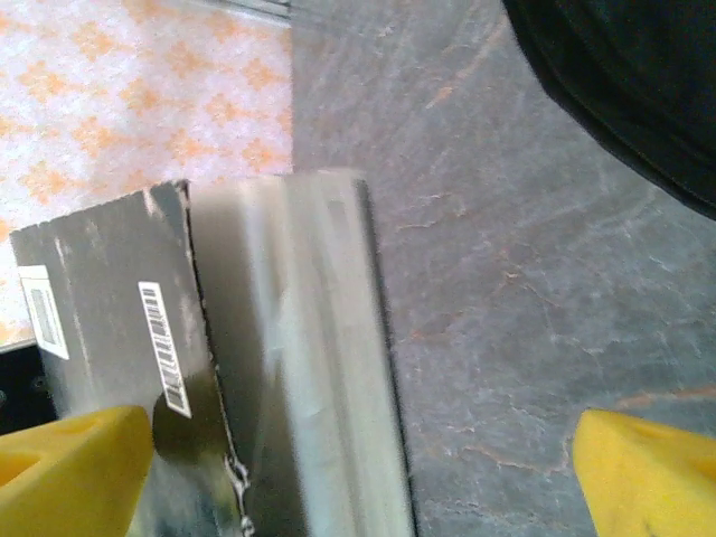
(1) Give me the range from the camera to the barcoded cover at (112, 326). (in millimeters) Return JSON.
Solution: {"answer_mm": 98}
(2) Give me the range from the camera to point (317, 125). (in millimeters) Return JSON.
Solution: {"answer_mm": 599}
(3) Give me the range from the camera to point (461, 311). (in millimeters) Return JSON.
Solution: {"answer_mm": 342}
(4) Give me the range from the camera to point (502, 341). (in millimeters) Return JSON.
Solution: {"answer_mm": 303}
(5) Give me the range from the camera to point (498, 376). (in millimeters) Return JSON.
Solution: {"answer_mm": 307}
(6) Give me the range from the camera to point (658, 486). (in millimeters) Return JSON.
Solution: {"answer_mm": 69}
